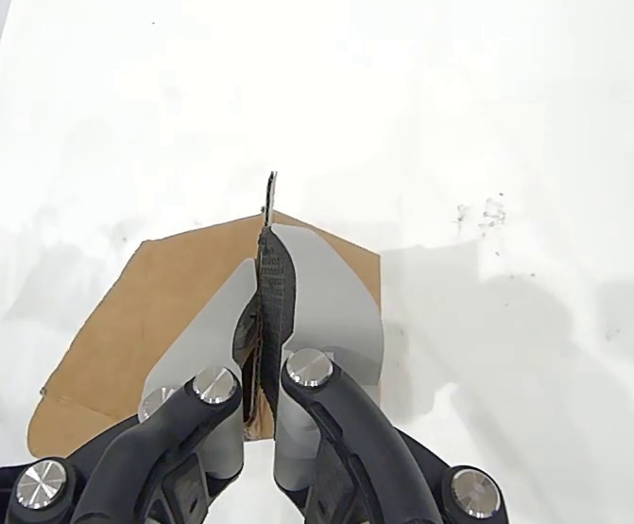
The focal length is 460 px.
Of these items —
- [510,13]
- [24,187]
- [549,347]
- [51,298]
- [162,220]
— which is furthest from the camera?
[24,187]

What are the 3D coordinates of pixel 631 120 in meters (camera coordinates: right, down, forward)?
(0.143, -0.063, 0.215)

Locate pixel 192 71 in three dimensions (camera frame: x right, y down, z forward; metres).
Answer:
(-0.102, -0.147, 0.352)

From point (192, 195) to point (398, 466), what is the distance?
0.299 metres

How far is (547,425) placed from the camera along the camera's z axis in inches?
8.52

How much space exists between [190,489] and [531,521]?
0.654ft

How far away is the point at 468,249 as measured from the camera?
0.796 ft

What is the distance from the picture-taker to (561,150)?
0.228 m

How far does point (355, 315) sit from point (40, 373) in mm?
413

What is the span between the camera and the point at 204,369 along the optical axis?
85 millimetres

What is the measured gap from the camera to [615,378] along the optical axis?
0.207 meters

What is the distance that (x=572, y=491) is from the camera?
0.685 feet

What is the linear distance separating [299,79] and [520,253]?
17.8cm

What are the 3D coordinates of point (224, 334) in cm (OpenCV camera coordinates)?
(-2.1, 1.7, 9.8)

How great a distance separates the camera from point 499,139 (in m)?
0.242

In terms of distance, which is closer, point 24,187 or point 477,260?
point 477,260

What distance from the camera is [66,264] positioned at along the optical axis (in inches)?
15.69

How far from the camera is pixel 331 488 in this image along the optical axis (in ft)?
0.256

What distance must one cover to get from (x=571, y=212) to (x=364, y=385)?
0.176 metres

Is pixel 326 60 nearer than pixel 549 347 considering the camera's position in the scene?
No

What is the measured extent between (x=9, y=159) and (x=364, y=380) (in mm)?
528

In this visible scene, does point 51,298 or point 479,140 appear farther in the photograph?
point 51,298

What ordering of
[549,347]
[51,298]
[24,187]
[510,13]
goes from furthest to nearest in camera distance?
1. [24,187]
2. [51,298]
3. [510,13]
4. [549,347]
